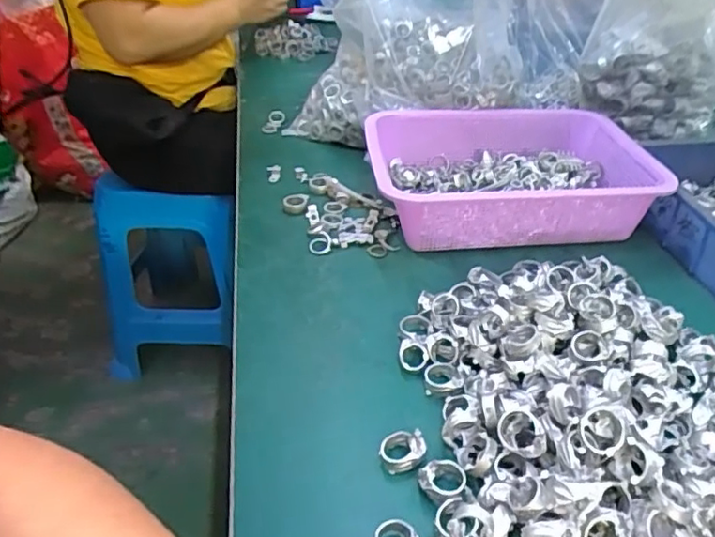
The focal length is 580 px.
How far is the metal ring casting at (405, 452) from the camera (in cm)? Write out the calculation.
Endpoints: (378, 452), (426, 452)
True span: about 3.2 cm
Span in pixels = 426 - 378 = 48 px
Depth = focal length * true span / span in pixels = 580 * 3.2 / 48 = 38.7 cm
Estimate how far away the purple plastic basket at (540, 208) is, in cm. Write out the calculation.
Endpoints: (374, 181), (678, 181)
True span: about 34.2 cm
Span in pixels = 678 - 374 = 304 px
Depth = focal length * true span / span in pixels = 580 * 34.2 / 304 = 65.2 cm
